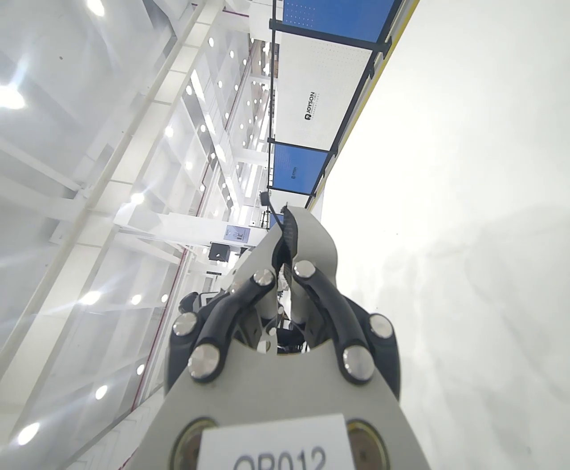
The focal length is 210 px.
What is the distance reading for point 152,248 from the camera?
5782mm

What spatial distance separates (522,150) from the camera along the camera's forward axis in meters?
0.117

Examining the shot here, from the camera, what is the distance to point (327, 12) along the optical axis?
165.6 cm

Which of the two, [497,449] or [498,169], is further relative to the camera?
[498,169]

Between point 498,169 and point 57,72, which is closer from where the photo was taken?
point 498,169

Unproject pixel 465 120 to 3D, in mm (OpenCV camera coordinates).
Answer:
(140, -81, 160)

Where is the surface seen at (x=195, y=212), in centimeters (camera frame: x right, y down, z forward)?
(-317.3, -37.6, 680.4)

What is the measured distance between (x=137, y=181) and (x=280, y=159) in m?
3.905

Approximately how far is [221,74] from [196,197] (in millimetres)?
4142

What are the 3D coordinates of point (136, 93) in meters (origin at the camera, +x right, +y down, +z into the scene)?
(-3.937, -3.330, 5.107)

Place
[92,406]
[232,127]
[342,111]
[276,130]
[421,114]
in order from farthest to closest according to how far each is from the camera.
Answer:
[232,127], [92,406], [276,130], [342,111], [421,114]

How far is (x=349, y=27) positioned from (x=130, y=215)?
5243mm

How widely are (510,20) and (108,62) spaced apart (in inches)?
271.19

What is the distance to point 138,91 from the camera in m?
5.132

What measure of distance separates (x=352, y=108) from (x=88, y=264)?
579.3cm

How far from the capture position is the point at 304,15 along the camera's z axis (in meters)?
1.698

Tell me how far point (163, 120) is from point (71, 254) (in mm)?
3765

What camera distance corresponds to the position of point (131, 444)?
15.564 feet

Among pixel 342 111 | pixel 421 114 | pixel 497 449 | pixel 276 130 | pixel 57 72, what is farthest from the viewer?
pixel 57 72

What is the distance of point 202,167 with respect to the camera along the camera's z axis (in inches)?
274.64

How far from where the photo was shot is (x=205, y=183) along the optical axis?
702.8cm

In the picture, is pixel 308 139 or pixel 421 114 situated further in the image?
pixel 308 139

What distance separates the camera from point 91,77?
4147mm
